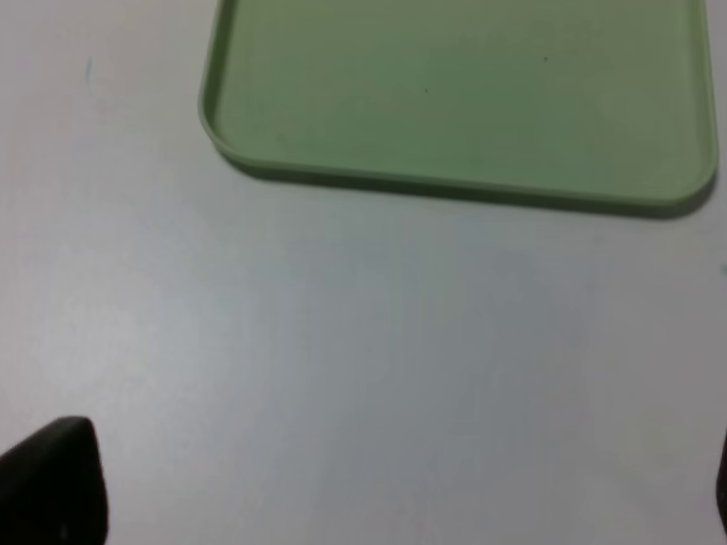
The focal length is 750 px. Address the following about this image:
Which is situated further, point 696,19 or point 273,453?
point 696,19

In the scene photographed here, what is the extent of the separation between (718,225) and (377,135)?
0.580ft

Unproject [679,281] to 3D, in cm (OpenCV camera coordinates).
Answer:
(15.3, 0.5, 36.5)

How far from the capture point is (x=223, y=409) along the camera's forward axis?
1.101 ft

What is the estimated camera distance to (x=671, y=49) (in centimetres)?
41.2

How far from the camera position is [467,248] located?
36.7 centimetres

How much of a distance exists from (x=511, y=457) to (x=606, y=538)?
0.051 m

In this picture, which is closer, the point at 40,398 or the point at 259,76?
the point at 40,398

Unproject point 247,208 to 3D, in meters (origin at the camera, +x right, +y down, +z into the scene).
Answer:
(-0.057, -0.031, 0.371)

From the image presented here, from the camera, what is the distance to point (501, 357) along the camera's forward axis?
348mm

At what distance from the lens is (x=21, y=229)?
363mm

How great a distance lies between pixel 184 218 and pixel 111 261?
0.129 ft

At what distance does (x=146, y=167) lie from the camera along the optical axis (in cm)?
37.7

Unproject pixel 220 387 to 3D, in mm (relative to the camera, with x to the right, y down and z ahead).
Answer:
(-64, 51, 339)

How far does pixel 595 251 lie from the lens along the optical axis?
14.53 inches

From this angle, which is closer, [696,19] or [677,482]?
[677,482]

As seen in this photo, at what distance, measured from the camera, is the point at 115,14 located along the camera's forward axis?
0.408 meters

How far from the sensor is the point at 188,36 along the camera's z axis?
15.93 inches

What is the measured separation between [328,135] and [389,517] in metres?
0.187

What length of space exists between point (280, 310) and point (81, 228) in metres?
0.103

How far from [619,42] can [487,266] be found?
0.153m
